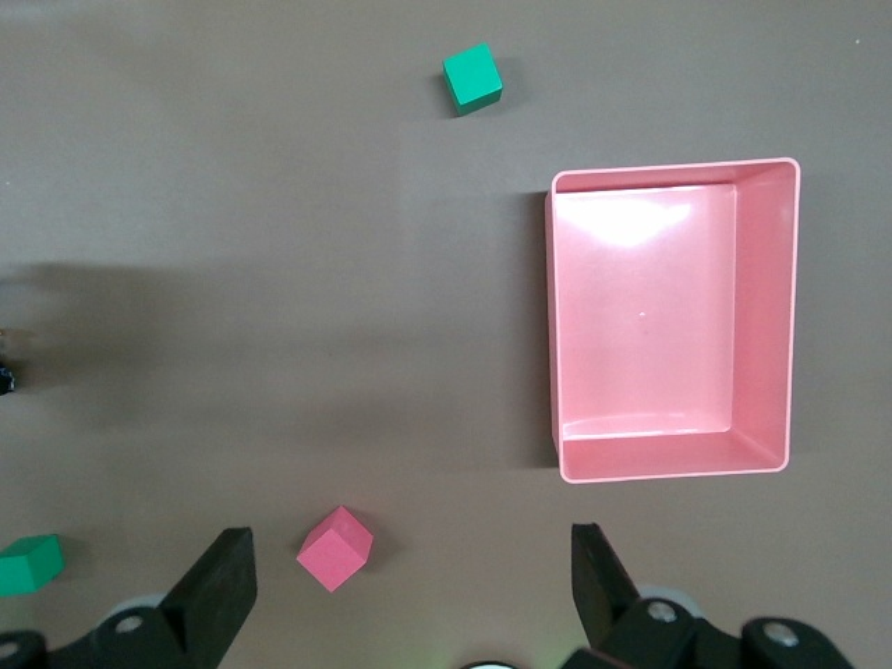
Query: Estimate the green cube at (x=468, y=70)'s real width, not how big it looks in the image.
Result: 5.2 centimetres.
